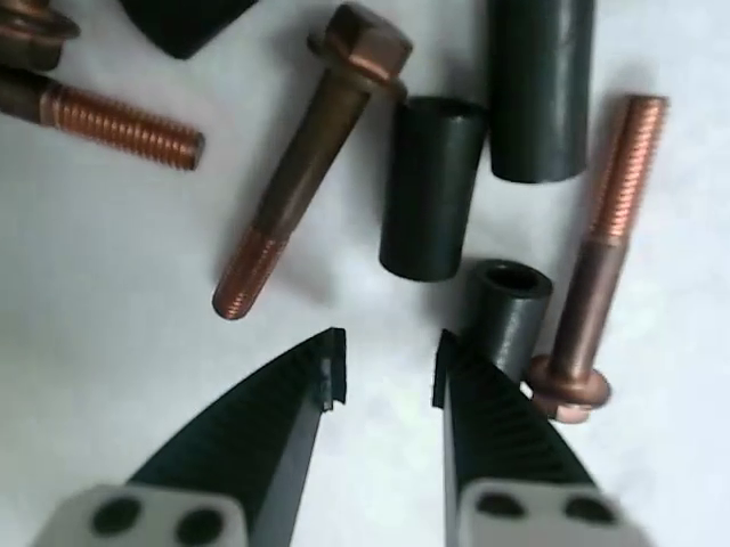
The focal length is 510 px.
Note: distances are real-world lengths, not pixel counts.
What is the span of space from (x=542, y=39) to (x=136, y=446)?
151mm

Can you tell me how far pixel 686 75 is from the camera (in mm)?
98

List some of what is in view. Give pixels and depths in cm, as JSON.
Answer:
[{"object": "bolt", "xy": [309, 160], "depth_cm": 10.1}]

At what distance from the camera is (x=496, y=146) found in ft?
0.322

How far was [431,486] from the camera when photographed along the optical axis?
0.516 ft

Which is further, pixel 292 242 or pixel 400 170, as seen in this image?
pixel 292 242

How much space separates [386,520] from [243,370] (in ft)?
0.233

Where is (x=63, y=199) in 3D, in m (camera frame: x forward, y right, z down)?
(0.118, -0.071, -0.017)

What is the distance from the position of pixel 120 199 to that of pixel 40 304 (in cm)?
4.0

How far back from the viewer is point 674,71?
0.098m

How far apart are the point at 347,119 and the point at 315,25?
0.019 metres

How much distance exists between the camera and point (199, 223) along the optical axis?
0.390 ft

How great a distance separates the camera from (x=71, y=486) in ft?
0.540

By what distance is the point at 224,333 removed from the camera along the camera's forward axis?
0.134 meters

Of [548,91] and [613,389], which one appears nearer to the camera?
[548,91]

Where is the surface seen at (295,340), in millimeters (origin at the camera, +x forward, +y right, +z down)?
(134, -21, 17)

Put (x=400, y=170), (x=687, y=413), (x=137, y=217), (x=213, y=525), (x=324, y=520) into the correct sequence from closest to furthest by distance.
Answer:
1. (x=213, y=525)
2. (x=400, y=170)
3. (x=137, y=217)
4. (x=687, y=413)
5. (x=324, y=520)

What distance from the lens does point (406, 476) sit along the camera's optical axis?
15.6cm
